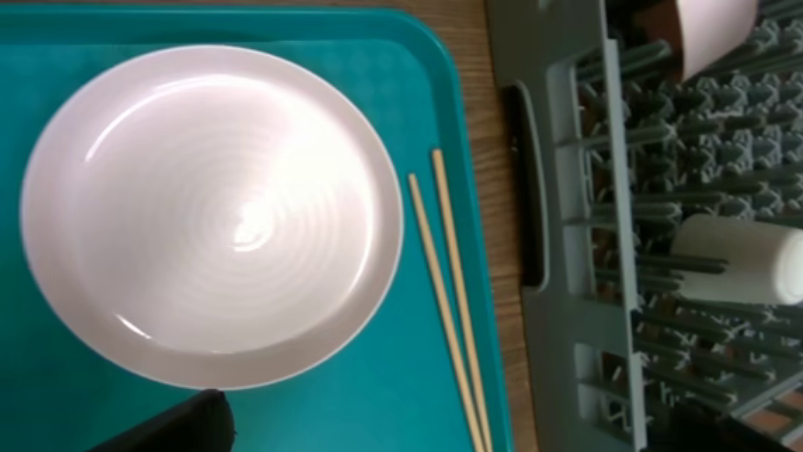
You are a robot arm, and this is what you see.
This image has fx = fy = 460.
- Pulling the white plate seen at (214, 198) toward the side edge of the photo it's closest to: right or left? Return JSON.
- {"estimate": "left"}
- Measured horizontally, which side edge of the photo is a shorter distance from the small white cup seen at (768, 251): right or left? Return JSON.
- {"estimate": "right"}
- Is a rightward sweep from the image centre the one that risks meeting the small white cup seen at (768, 251)? Return JSON.
- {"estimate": "yes"}
